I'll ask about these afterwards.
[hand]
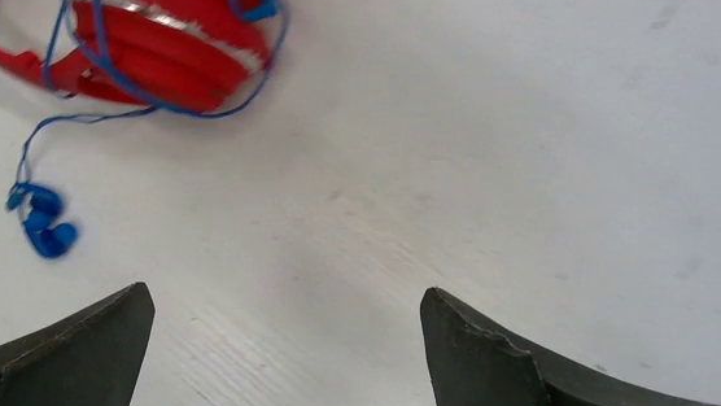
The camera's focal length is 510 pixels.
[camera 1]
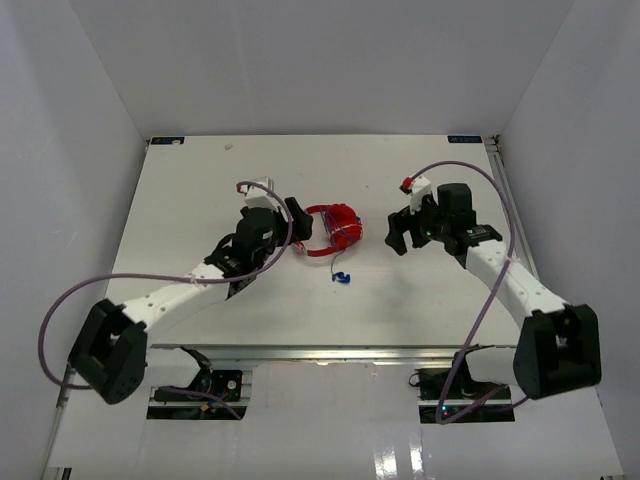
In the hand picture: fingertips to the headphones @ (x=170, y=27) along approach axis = 5 inches.
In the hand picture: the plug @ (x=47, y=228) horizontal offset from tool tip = 5 inches left.
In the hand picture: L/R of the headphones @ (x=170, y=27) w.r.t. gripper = Left.
